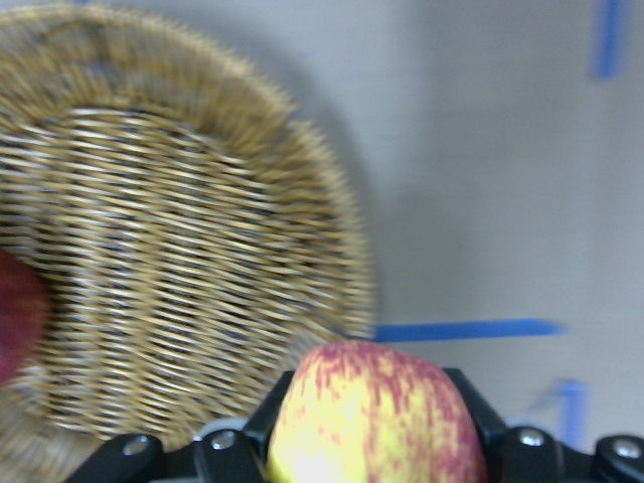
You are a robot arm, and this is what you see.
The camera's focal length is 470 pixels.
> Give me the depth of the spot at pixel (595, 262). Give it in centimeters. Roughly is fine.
About 24 cm.
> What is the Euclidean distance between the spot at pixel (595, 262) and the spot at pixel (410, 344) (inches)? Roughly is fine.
About 4 in.
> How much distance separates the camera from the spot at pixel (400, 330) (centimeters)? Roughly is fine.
About 25 cm.
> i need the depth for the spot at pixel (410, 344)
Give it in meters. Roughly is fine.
About 0.26 m.
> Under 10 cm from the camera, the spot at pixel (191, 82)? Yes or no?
No.
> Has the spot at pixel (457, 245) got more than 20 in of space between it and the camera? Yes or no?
No.
